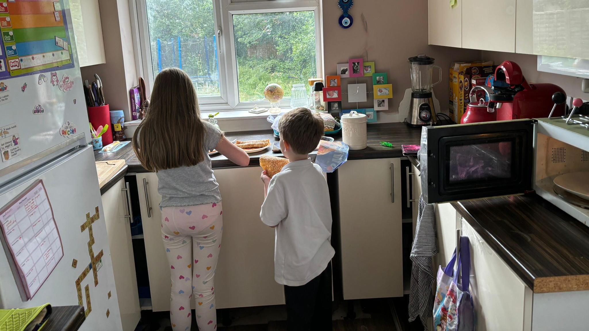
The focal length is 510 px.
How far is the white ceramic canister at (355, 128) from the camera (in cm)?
226.2
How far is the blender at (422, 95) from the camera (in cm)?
266.6
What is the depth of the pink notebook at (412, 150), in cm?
218.8
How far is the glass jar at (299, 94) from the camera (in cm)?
292.0
